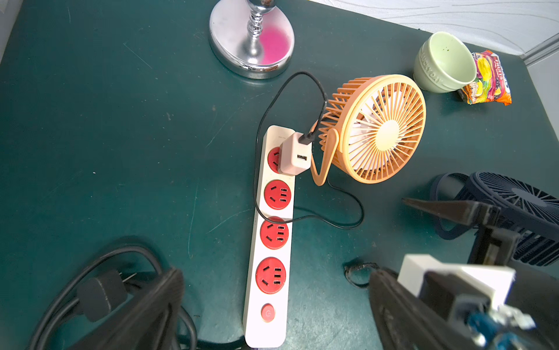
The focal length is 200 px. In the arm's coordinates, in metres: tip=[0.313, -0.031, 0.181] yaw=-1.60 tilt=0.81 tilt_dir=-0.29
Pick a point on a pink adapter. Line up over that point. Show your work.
Pink adapter: at (295, 154)
Where the gripper would land: (242, 252)
Error right in the image ≈ 0.046 m
Error up in the image ≈ 0.101 m
Image right, in the arm's axes = (cos(yaw), sin(yaw)) = (cos(-1.60), sin(-1.60)) = (-0.029, -1.000)
Image up, in the arm's axes = (-sin(yaw), cos(yaw)) = (1.000, -0.029)
Move = error right × image right + error up × image up = 0.046 × (-0.029, -1.000) + 0.101 × (1.000, -0.029) = (0.100, -0.049) m
New position = tip + move = (0.313, -0.031) + (0.100, -0.049) = (0.413, -0.080) m
Distance to move = √(0.100² + (-0.049)²) = 0.111 m
Lined up before moving (within 0.02 m)? 0.111 ≥ 0.02, so no
